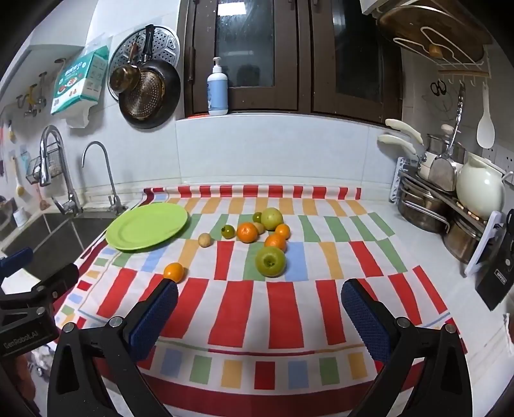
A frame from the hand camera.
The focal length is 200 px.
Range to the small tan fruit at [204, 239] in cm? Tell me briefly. Roughly 37.6 centimeters.
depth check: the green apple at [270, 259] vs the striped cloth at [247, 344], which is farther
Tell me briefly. The green apple is the farther one.
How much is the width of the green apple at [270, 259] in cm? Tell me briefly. I'd put it at 4.7 centimeters.
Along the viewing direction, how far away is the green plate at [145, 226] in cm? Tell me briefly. I'd say 43.8 centimeters.
